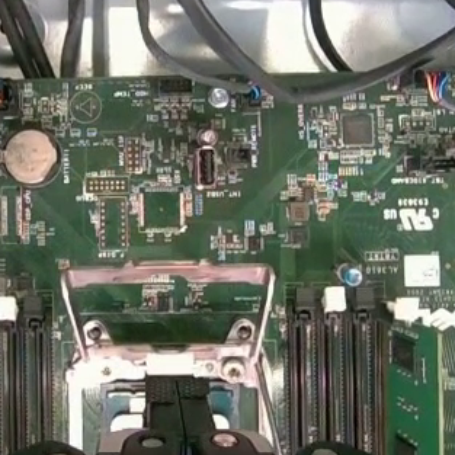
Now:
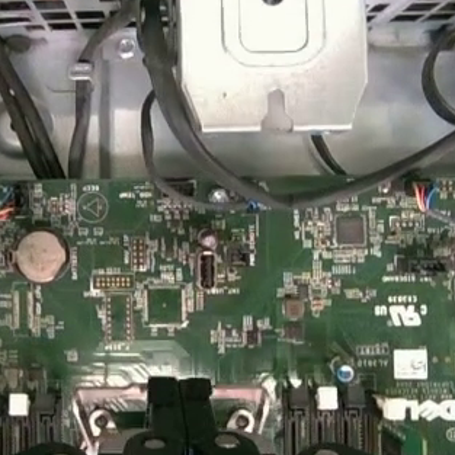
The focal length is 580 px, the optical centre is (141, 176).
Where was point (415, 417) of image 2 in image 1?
[426, 325]
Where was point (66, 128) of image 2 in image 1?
[58, 33]
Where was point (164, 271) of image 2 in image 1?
[162, 173]
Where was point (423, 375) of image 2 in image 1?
[435, 282]
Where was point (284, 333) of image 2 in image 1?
[288, 238]
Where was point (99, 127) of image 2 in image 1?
[93, 30]
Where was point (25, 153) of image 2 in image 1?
[15, 56]
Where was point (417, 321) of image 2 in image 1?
[429, 226]
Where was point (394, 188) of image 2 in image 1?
[404, 84]
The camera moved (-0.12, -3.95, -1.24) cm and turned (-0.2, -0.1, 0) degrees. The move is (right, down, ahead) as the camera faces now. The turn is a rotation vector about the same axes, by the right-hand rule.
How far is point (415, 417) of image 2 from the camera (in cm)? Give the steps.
In image 1: (426, 325)
Lens distortion: small
Without the rotation = (426, 325) rotated by (0.2, 0.1, 0) degrees = (427, 323)
Parallax in y = 323 - 417 = -94 px
Pixels from centre = 323 - 176 = 147 px
Depth = (focal length × move down - pixels from centre × move ahead) / parallax = (580 × (-3.95) - 147 × (-1.24)) / (-94) = (-2291 - (-182.28)) / (-94) = -2108.72 / (-94) = 22.4 cm
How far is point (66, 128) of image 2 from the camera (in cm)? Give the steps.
In image 1: (58, 33)
Lens distortion: small
Without the rotation = (58, 33) rotated by (0.2, 0.1, 0) degrees = (59, 31)
Parallax in y = 31 - 128 = -97 px
Pixels from centre = 31 - 176 = -145 px
Depth = (focal length × move down - pixels from centre × move ahead) / parallax = (580 × (-3.95) - (-145) × (-1.24)) / (-97) = (-2291 - 179.8) / (-97) = -2470.8 / (-97) = 25.5 cm
